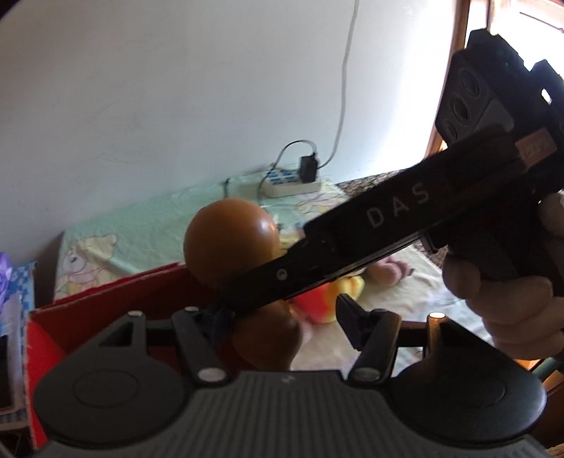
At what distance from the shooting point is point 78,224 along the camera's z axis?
531 millimetres

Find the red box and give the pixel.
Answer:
[106,310]

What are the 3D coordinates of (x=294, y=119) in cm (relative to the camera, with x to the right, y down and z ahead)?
(1.2, -34.6, 74.0)

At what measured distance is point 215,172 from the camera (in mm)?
708

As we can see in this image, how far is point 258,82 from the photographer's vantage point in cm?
60.5

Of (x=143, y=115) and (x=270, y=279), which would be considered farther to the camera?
(x=143, y=115)

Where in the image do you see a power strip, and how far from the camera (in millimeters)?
(293, 183), 701 millimeters

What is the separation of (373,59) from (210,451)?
0.996 metres

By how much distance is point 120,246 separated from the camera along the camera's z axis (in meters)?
0.506

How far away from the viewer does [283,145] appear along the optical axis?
30.76 inches

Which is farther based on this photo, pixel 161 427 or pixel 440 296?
pixel 440 296

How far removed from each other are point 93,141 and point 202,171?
0.316 meters

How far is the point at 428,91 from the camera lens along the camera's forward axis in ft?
3.252

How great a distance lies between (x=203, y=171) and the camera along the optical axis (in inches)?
26.91

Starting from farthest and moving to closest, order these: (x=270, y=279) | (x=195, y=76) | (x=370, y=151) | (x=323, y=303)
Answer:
(x=370, y=151), (x=195, y=76), (x=323, y=303), (x=270, y=279)

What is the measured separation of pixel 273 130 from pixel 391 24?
23.75 inches

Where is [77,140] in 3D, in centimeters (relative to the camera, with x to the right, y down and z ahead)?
(-48.8, -21.5, 42.1)

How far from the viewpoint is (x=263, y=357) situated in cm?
12.3

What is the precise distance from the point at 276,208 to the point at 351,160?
496mm
